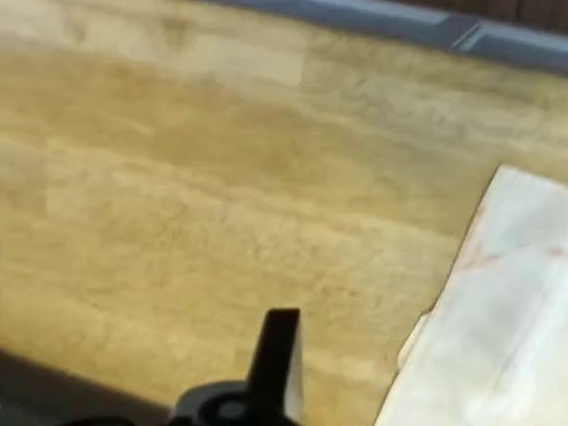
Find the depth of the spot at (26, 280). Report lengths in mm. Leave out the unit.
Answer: 599
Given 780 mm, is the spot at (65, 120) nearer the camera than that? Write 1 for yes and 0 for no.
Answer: 1
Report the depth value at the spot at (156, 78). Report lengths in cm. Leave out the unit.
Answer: 49.7
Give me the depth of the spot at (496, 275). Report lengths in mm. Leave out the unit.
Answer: 458
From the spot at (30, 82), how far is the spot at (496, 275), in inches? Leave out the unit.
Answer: 13.5
